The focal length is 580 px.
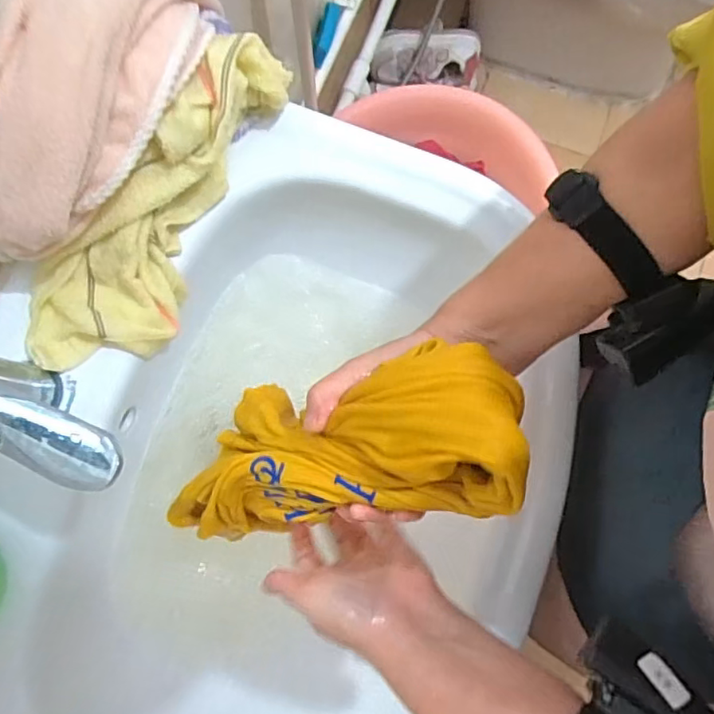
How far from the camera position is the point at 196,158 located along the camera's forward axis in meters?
0.41

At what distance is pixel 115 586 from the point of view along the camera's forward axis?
0.48 meters

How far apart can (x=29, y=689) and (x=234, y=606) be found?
0.16 metres

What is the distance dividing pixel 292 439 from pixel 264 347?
20.2cm

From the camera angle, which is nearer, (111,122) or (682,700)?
(682,700)

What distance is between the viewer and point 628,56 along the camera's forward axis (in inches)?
49.20

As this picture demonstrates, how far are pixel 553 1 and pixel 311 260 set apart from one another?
0.96 metres

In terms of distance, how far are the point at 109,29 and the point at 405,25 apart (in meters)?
1.13

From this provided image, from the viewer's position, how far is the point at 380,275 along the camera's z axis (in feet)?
1.74

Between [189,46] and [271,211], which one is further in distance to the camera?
[271,211]

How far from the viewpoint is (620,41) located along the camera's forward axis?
1.21 metres

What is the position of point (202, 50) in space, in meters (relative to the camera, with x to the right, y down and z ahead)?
(-0.103, -0.204, 0.387)

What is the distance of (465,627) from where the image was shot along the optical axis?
0.32 meters

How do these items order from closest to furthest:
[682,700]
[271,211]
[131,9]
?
1. [682,700]
2. [131,9]
3. [271,211]

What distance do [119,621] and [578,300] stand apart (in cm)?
42.8

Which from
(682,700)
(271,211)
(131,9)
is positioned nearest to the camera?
(682,700)

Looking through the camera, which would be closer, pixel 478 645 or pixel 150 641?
pixel 478 645

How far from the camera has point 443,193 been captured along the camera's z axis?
46.4cm

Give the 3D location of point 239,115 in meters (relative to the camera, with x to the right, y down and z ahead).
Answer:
(-0.088, -0.180, 0.432)

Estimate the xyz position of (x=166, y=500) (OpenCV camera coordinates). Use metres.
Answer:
(-0.168, 0.126, 0.511)

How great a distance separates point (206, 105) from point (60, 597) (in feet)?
1.28

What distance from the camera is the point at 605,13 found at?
1.14 meters

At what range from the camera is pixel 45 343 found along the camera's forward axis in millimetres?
426
